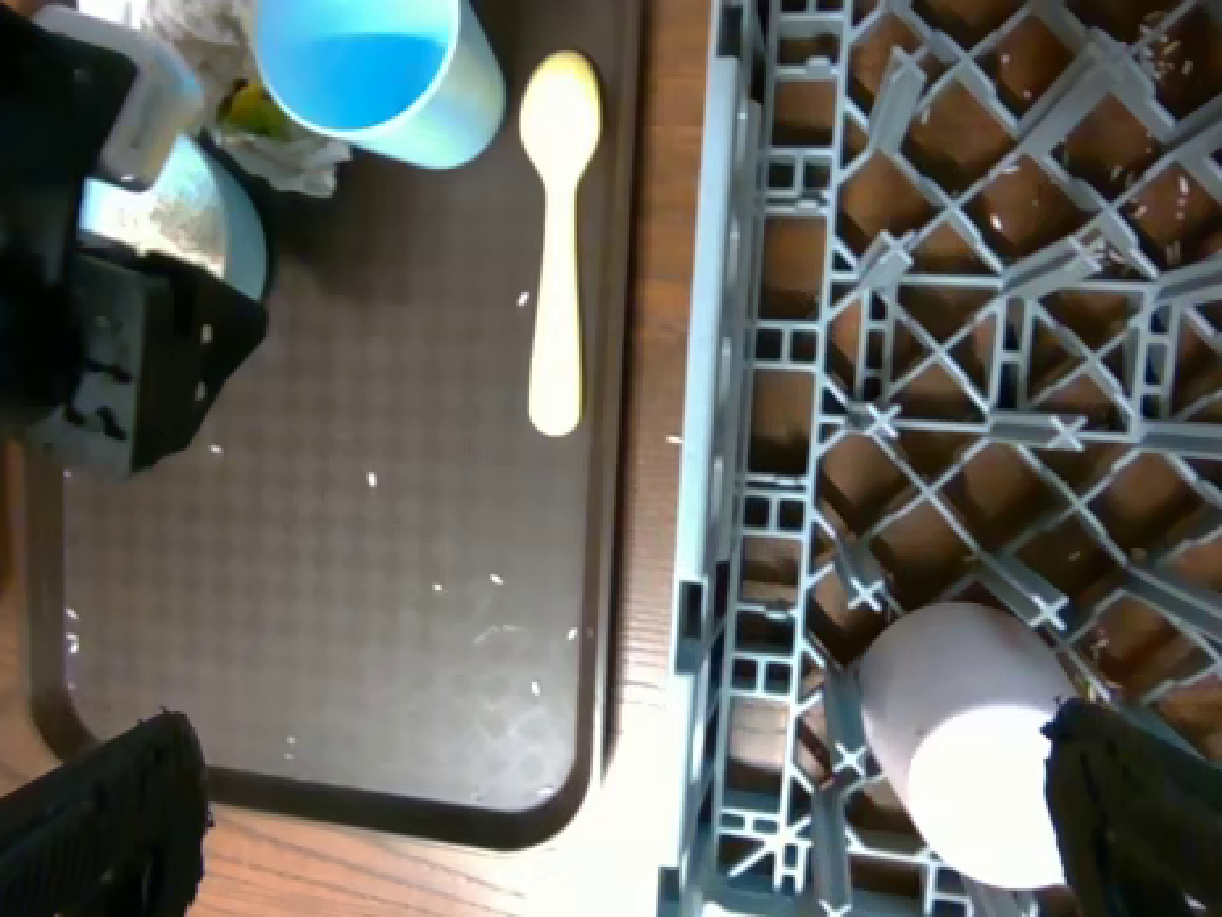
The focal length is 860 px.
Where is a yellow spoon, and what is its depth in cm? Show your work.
Position in the image: (559, 119)
Edge pixels: (559, 54), (559, 436)
Size in pixels = 436 − 54 = 382 px
Physical size ≈ 15.9 cm
Distance = focal length × physical size / size in pixels = 860 × 15.9 / 382 = 35.8 cm
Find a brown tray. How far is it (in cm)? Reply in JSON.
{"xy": [314, 604], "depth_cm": 40.4}
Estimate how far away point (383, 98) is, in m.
0.344
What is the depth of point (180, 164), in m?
0.359
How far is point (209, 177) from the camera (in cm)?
35.7
